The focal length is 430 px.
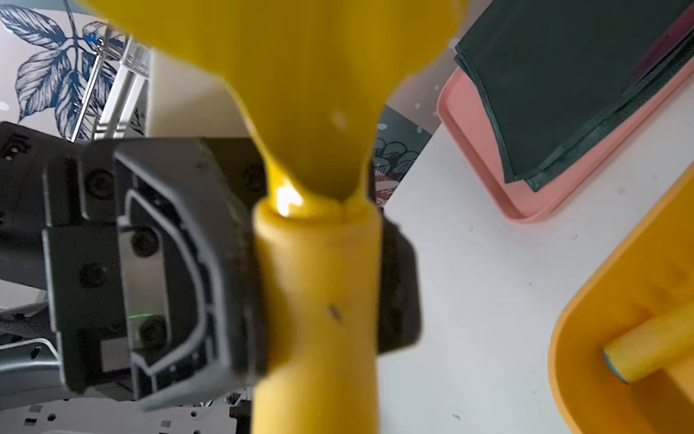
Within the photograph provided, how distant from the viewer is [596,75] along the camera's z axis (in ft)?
1.250

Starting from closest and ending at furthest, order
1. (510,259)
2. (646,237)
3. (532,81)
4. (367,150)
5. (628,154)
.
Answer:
(367,150) → (646,237) → (628,154) → (510,259) → (532,81)

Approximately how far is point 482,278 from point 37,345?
34.9 cm

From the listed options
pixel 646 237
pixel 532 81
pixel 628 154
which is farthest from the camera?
pixel 532 81

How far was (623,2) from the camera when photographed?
0.384 meters

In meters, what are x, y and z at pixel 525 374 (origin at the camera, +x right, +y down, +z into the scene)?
(0.142, 0.117, 0.337)

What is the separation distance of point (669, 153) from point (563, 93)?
11.8cm

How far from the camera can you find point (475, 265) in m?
0.422

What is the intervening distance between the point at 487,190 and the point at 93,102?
0.501 metres

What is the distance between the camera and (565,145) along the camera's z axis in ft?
1.248

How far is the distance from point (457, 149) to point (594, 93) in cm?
16.4

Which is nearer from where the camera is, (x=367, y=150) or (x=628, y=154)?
(x=367, y=150)

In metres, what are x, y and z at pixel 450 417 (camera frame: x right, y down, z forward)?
(0.093, 0.168, 0.380)

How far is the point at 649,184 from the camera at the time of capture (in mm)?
314

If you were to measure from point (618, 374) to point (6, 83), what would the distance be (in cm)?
70.1

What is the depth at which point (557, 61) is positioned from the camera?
423 millimetres

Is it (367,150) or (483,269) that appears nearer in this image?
(367,150)

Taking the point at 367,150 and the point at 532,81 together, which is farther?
the point at 532,81

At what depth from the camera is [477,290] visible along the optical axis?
40.8cm

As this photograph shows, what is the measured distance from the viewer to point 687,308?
250 millimetres

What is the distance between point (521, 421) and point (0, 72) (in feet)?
2.220

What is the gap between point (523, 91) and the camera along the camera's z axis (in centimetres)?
44.8

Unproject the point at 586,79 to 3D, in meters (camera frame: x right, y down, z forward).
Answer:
(0.215, -0.115, 0.389)
